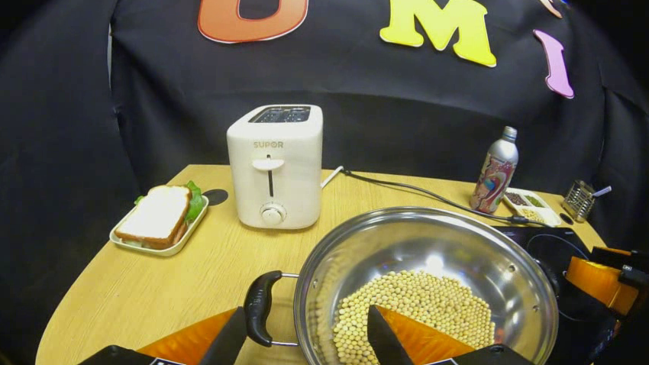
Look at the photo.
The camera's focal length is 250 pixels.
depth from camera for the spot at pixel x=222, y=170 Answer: 48.8 cm
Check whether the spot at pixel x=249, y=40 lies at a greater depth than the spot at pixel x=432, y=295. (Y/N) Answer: Y
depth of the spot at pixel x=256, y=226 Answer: 31.3 cm
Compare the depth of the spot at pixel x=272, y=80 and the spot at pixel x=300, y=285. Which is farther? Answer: the spot at pixel x=272, y=80
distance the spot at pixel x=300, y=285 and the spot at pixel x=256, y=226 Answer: 16.4 cm
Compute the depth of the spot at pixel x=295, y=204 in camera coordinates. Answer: 30.2 cm
